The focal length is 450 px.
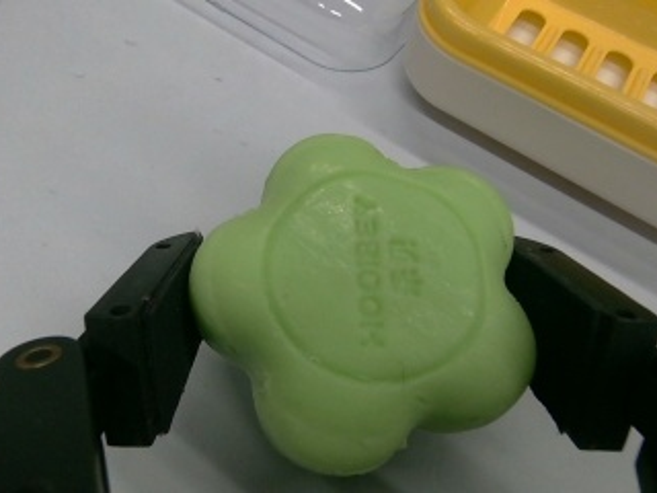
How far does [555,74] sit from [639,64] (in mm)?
73

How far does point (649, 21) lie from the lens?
0.551 ft

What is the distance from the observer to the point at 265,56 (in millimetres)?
161

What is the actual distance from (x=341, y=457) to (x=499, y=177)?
0.113 m

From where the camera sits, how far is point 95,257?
0.399 ft

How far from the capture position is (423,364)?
68 mm

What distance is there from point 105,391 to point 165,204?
76mm

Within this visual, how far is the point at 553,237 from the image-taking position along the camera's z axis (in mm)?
142

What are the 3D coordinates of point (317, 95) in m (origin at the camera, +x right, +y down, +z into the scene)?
(-0.004, -0.053, 0.156)

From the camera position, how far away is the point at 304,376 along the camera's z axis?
6.7 cm

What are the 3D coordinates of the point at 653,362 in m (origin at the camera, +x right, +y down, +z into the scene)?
(0.048, 0.017, 0.068)

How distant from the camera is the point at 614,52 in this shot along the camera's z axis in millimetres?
168

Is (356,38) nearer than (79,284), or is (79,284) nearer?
(79,284)

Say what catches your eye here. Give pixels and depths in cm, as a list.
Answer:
- green soap (364,298): 7.0 cm

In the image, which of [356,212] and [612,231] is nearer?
[356,212]

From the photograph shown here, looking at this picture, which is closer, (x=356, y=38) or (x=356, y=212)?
(x=356, y=212)

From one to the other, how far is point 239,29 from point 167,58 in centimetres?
2.9

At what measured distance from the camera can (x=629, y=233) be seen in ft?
0.477
